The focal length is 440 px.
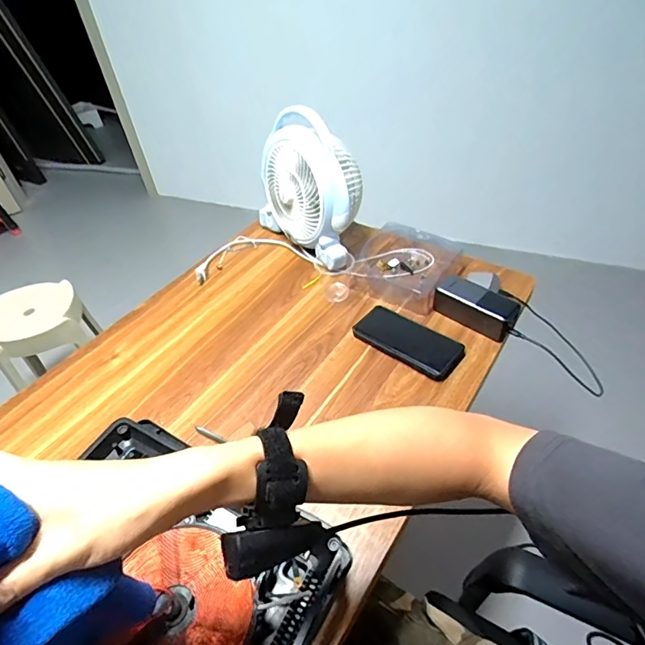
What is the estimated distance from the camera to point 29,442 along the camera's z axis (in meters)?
0.623

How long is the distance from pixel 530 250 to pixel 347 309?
147.1 centimetres

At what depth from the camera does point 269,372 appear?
69.0cm

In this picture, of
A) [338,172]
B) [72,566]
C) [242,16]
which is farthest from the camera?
[242,16]

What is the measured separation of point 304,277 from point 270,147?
261mm

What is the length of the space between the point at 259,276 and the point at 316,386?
307 millimetres

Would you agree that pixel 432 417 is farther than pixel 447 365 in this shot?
No

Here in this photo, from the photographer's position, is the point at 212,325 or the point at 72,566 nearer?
the point at 72,566

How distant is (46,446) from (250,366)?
0.299 m

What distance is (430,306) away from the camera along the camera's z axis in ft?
2.536

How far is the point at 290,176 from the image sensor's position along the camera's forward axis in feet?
2.758

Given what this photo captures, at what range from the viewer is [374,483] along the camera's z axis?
33.1 cm

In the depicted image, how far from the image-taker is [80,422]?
64.8 centimetres

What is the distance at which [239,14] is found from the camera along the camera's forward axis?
176.6cm

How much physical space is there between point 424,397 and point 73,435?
500 millimetres

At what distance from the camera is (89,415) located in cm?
65.7

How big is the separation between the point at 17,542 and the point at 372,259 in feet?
2.518

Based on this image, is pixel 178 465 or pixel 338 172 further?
pixel 338 172

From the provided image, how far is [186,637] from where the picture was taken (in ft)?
1.344

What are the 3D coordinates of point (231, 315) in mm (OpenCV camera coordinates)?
(-163, -13, 800)

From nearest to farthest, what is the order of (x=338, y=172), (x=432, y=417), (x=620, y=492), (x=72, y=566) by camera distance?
1. (x=72, y=566)
2. (x=620, y=492)
3. (x=432, y=417)
4. (x=338, y=172)

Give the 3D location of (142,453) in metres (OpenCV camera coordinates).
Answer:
(-0.232, 0.169, 0.574)

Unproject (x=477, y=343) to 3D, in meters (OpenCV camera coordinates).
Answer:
(0.246, 0.033, 0.705)
